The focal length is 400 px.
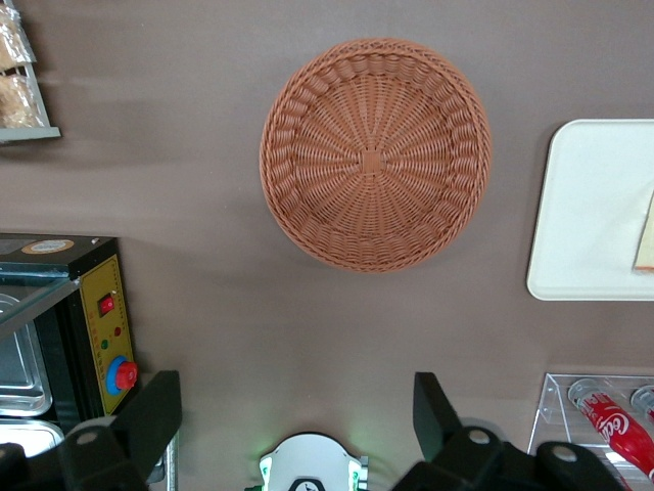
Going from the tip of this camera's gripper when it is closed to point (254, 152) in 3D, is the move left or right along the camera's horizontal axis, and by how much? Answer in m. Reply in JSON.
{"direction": "left", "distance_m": 0.093}

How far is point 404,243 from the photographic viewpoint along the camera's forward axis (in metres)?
0.564

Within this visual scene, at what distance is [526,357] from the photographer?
654 mm

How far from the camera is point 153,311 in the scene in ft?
2.119

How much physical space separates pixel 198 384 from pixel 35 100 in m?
0.487

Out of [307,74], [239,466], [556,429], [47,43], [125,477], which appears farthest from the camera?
[239,466]

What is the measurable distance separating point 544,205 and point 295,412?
0.530 m

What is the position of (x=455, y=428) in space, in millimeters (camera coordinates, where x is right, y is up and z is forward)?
(36, -50, 112)

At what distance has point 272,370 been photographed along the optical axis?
67.8 cm

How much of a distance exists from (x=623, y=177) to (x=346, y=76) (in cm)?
41.0

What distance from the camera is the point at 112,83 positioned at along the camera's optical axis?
1.747 ft

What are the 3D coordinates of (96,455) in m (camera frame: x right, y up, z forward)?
(-0.057, -0.050, 0.097)

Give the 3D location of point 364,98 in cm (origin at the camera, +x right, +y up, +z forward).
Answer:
(4.5, 19.9, 51.8)

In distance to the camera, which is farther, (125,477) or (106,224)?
(106,224)

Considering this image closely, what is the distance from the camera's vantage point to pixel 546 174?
550 mm

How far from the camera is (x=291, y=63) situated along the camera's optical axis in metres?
0.519

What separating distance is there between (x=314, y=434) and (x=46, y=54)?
70.5 centimetres

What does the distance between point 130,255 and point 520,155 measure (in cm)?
59.5

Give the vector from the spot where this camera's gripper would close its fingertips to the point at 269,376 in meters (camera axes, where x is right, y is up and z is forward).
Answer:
(-0.092, -0.165, 0.519)

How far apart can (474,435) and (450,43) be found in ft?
1.714

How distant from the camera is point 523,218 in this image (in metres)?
0.577

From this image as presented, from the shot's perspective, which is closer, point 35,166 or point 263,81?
point 263,81

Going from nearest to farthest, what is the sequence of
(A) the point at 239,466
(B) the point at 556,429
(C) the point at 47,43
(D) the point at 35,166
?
(C) the point at 47,43 → (D) the point at 35,166 → (B) the point at 556,429 → (A) the point at 239,466

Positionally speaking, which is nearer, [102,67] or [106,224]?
[102,67]

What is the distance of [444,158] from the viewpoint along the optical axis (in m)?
0.539

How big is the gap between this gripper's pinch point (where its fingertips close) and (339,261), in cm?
39.2

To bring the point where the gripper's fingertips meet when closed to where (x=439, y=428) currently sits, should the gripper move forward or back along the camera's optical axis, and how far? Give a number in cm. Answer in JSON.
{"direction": "back", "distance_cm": 5.0}
